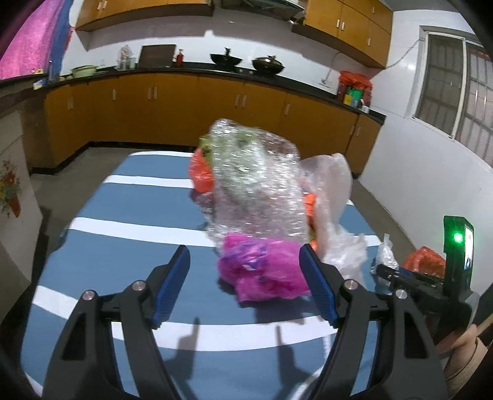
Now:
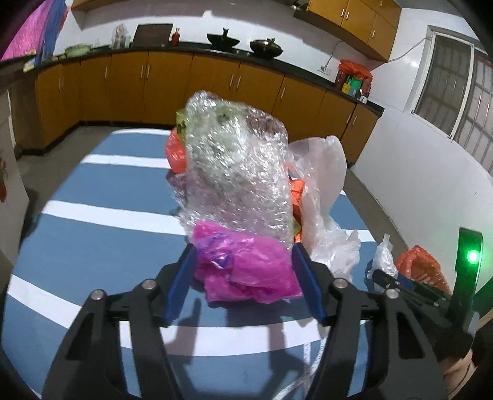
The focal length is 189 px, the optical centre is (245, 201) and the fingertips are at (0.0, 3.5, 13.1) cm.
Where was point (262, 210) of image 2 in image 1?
[281, 220]
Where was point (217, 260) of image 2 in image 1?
[248, 263]
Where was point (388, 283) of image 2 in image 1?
[389, 274]
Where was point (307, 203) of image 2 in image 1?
[320, 213]
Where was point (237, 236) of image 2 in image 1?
[266, 242]
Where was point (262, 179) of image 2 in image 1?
[280, 194]
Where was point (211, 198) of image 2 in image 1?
[237, 213]
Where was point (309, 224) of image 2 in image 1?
[322, 230]
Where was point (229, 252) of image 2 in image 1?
[258, 256]
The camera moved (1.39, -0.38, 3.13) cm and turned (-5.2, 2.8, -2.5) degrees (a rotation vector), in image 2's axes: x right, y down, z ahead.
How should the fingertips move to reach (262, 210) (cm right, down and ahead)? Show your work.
In image 1: (281, 220)
Lens distortion: small
Without the rotation = (281, 220) rotated by (5.2, -2.8, 2.5) degrees = (271, 204)
Shift in x = 271 - 262 = 9 px, too small to triangulate
Depth ≈ 17.7 cm
Right of the camera = (x - centre x) · depth / focal length = (262 - 245) · 17.7 / 189 = 1.6 cm
Down from the camera = (y - centre y) · depth / focal length = (210 - 201) · 17.7 / 189 = 0.8 cm
Offset = (right, down, depth) - fingertips = (1.6, 0.8, 17.7) - (0.0, 3.5, 13.1) = (1.6, -2.7, 4.6) cm
Between the fingers? no
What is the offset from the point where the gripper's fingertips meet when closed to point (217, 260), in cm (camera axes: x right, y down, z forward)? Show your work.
In image 1: (248, 263)
Lens distortion: small
Without the rotation = (248, 263) rotated by (5.2, -2.8, 2.5) degrees = (237, 244)
Shift in x = 237 - 217 = 20 px
Pixels from centre = 237 - 245 = -8 px
Depth = (focal length · move right - pixels from centre · move ahead) / shift = (189 · 1.39 - (-8) · 3.13) / 20 = (262.71 - (-25.04)) / 20 = 287.75 / 20 = 14.4 cm
Right of the camera ≈ -2.3 cm
Down from the camera ≈ 4.7 cm
Offset = (right, down, depth) - fingertips = (-2.3, 4.7, 14.4) - (0.0, 3.5, 13.1) = (-2.3, 1.2, 1.3) cm
Between the fingers? maybe
